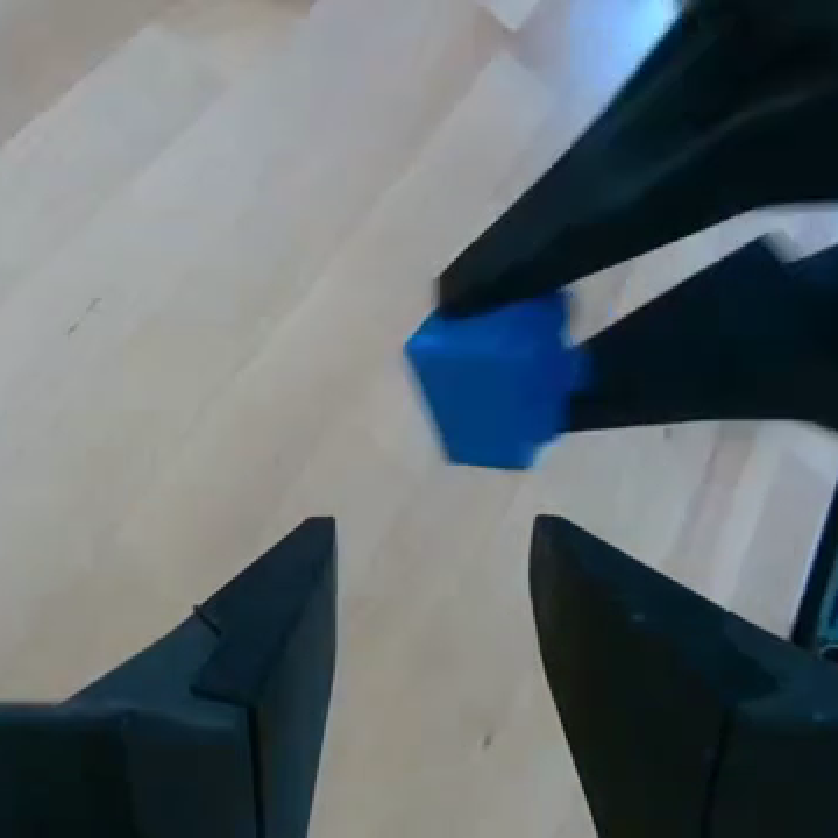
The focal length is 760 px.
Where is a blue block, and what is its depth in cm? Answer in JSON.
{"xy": [499, 364], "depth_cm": 14.6}
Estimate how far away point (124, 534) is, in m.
0.303
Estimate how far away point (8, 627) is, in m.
0.278
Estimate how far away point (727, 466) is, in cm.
44.5
